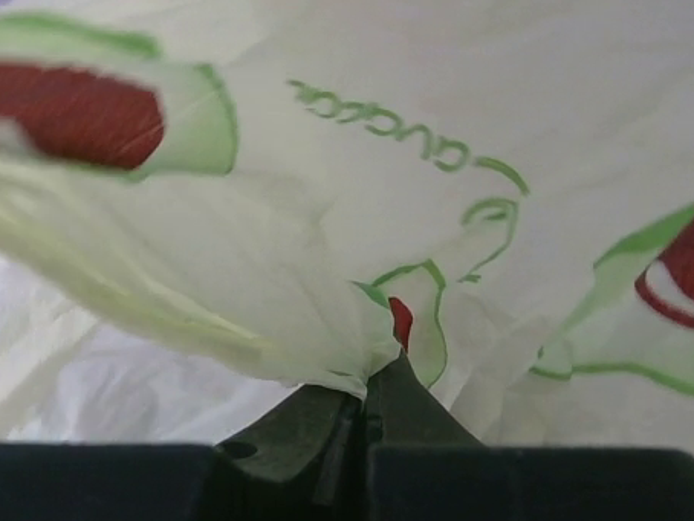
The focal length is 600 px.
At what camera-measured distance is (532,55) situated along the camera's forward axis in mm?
190

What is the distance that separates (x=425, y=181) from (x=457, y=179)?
0.42 inches

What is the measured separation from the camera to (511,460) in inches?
1.29

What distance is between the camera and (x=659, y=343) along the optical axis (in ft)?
0.60

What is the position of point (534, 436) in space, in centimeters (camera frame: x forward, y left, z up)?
(18.6, -5.9, -5.6)

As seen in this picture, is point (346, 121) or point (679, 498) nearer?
point (679, 498)

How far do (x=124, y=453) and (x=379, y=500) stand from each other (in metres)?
0.01

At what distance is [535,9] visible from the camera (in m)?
0.19

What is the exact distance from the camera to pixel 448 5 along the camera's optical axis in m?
0.19

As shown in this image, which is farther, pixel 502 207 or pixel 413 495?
pixel 502 207

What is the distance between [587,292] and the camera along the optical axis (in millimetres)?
188

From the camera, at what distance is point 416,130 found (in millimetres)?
199

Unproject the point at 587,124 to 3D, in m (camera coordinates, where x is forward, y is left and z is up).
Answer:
(0.188, -0.078, 0.044)

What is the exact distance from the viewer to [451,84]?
0.20 meters

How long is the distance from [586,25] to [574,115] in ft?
0.10

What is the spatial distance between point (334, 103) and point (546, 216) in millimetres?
79

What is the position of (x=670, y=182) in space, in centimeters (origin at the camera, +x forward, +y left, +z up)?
(18.4, -10.3, 2.5)

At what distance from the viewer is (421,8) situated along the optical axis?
0.20 metres

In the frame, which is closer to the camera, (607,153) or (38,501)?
(38,501)

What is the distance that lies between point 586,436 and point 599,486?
0.561ft
